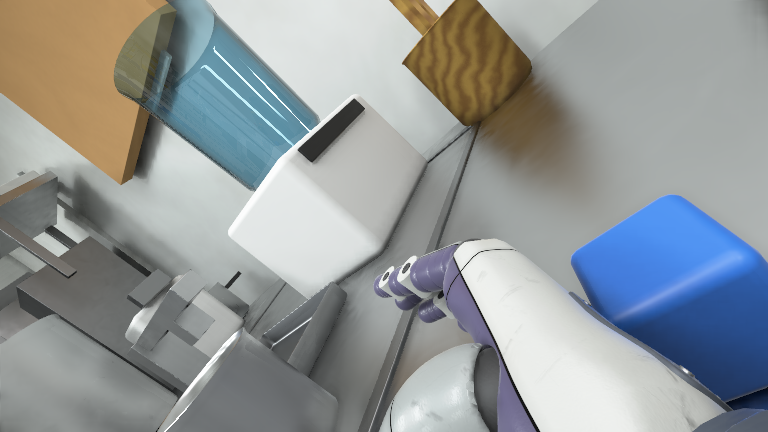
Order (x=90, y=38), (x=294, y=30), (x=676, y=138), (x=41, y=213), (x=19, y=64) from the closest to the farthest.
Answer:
(x=676, y=138)
(x=294, y=30)
(x=90, y=38)
(x=19, y=64)
(x=41, y=213)

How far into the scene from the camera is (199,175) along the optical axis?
1.489 meters

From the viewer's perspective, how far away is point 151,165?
1.558m

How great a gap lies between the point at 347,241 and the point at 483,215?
25.9 centimetres

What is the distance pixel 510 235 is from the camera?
31.9cm

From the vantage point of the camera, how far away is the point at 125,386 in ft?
3.725

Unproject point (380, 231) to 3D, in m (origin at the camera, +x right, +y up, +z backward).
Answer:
(-0.006, -0.025, -0.587)

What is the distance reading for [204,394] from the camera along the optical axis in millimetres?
277

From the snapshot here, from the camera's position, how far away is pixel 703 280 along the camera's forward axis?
10.7cm

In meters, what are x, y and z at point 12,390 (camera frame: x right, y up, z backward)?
(-0.992, -0.466, -0.969)

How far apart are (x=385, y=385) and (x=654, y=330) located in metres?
0.226

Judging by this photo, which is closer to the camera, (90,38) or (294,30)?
(294,30)

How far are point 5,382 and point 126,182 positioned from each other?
3.185 feet

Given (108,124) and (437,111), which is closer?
(437,111)

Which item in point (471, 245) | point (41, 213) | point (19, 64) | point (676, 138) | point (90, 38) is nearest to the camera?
point (471, 245)

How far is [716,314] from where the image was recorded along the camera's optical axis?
0.359 feet

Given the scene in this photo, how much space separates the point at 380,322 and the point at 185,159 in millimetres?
1363

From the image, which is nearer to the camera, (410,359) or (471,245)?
(471,245)

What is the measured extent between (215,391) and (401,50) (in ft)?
2.829

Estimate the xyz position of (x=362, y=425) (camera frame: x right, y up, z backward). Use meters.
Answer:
(-0.017, -0.163, -0.282)

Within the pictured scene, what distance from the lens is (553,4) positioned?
2.484 ft

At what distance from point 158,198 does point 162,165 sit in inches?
9.35

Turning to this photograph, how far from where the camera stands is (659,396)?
6.4 cm
